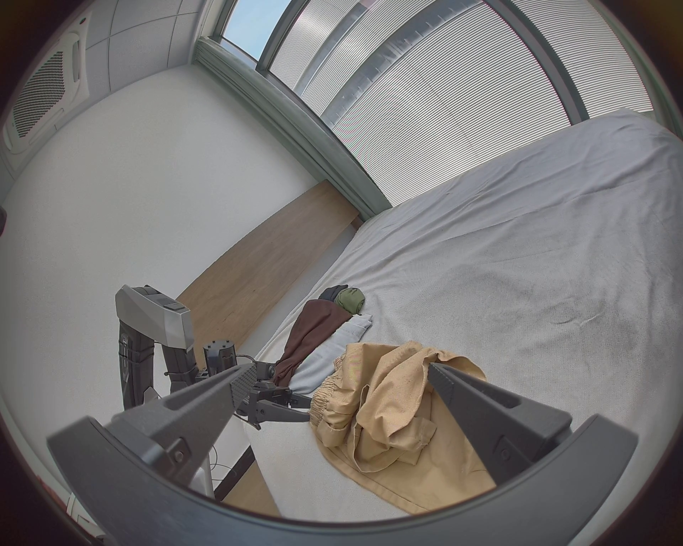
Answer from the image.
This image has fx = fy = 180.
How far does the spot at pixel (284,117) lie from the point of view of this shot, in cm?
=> 107.0 centimeters
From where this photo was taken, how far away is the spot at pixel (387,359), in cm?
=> 27.7 centimeters
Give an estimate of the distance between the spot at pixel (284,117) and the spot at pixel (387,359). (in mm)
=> 1584 millimeters
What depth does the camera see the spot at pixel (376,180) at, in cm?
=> 128.2 centimeters
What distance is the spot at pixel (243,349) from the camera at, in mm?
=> 831 millimeters
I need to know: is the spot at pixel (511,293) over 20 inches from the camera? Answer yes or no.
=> no
